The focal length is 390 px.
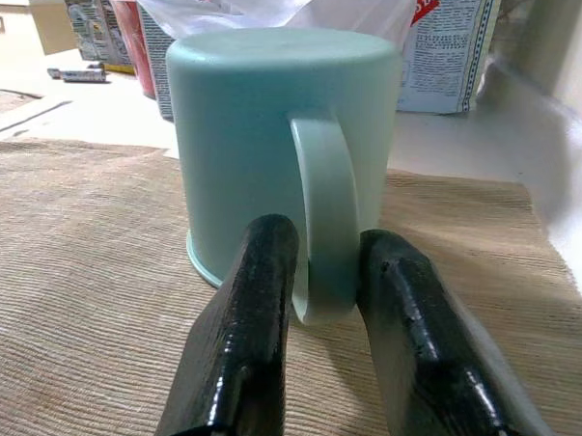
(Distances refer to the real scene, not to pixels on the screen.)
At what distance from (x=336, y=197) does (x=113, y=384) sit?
0.266 feet

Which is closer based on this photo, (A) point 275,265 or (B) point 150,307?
(A) point 275,265

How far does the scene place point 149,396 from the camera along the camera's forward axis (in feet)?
0.350

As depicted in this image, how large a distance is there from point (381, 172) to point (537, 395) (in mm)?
85

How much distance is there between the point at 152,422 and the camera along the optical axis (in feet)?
0.330

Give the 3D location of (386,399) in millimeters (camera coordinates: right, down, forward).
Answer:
(21, 39, 85)

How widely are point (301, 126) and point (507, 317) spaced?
3.73 inches

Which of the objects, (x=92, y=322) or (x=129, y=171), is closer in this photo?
(x=92, y=322)

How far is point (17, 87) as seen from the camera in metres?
0.387

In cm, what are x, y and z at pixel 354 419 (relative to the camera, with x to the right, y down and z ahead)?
(1.6, 5.1, 10.0)

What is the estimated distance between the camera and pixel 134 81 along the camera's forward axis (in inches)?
16.51

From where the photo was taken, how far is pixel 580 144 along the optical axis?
0.646 ft

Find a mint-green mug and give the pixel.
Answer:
[257,132]

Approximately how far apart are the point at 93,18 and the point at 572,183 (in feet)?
1.578

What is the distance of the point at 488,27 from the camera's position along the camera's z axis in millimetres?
276

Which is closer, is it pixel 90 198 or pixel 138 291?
pixel 138 291

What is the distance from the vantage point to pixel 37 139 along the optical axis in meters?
0.268

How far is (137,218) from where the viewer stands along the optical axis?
0.597 ft
